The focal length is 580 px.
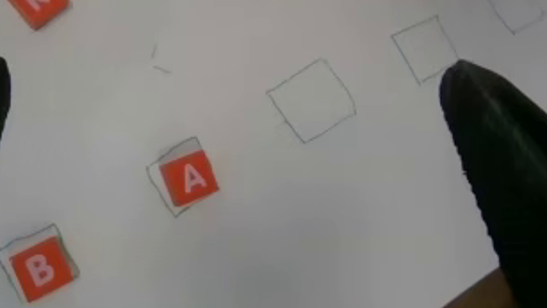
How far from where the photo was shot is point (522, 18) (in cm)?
54.4

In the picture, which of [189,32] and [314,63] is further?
[314,63]

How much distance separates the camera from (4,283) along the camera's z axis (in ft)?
1.118

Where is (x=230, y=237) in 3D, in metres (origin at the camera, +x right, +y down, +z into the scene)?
(-0.031, 0.057, 0.406)

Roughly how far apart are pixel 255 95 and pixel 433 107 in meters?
0.155

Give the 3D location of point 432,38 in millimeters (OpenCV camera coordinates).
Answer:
(130, -97, 499)

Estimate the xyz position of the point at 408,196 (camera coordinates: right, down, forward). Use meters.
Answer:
(0.101, 0.031, 0.471)

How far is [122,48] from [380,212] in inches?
8.99

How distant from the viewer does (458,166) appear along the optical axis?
49.4cm

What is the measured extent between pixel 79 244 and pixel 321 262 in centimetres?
17.3

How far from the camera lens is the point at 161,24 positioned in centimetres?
40.0

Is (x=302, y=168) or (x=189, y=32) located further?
(x=302, y=168)

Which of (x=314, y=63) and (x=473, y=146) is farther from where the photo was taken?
(x=314, y=63)

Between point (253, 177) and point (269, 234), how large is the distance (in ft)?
0.136

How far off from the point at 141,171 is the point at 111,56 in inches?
3.25

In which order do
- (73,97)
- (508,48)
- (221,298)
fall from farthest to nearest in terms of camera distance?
(508,48), (221,298), (73,97)

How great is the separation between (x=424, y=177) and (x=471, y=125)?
0.372 m

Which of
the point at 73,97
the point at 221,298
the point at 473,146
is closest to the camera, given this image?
the point at 473,146

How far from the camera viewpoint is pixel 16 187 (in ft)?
1.143

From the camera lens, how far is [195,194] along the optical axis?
38.4cm

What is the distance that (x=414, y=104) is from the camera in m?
0.484

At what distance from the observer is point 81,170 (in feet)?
1.204

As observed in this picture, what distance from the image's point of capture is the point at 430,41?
0.497 metres
